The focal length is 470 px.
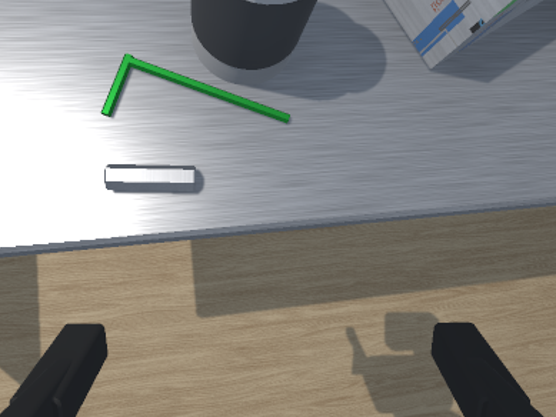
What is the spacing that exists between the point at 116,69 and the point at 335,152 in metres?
0.092

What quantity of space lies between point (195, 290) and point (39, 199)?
66.0cm

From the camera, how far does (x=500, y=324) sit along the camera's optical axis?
0.903 meters

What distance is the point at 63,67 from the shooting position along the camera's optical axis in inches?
6.94

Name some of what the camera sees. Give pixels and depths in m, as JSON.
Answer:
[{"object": "hex key", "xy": [183, 82], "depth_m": 0.180}]

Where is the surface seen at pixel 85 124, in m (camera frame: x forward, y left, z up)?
(0.175, 0.073, 0.031)

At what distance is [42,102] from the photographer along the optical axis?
0.569 feet

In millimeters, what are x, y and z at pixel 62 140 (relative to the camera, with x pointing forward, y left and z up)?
(173, 80, 25)

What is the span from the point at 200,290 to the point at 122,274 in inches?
5.29

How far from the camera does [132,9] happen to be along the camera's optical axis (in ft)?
0.604

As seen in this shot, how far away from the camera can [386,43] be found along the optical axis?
202 millimetres

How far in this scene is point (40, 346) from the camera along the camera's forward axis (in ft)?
2.480

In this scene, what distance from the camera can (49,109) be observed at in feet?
0.569

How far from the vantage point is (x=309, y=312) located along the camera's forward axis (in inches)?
33.11
